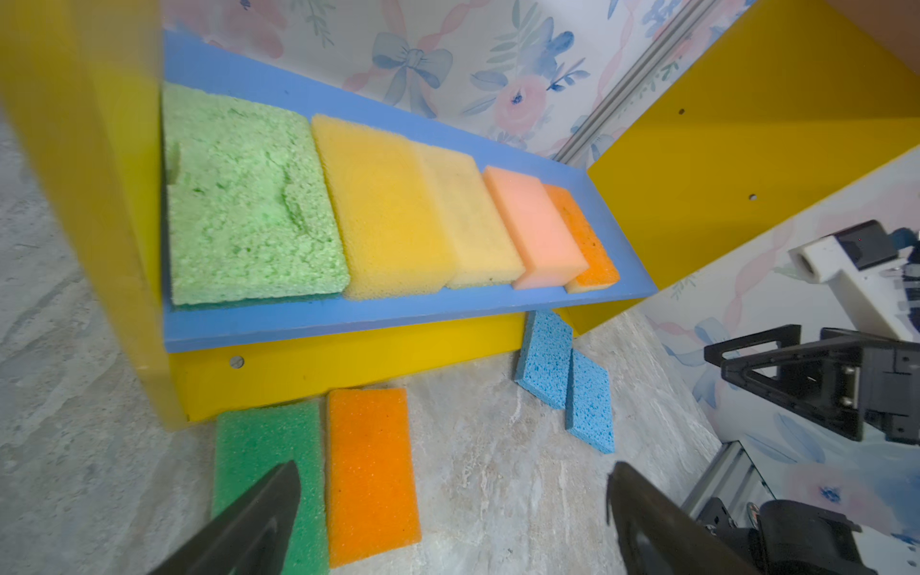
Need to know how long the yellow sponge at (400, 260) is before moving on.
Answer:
11.2 cm
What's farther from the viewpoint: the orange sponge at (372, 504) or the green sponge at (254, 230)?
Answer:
The orange sponge
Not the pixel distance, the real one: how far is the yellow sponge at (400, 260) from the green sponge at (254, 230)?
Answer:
7.1 cm
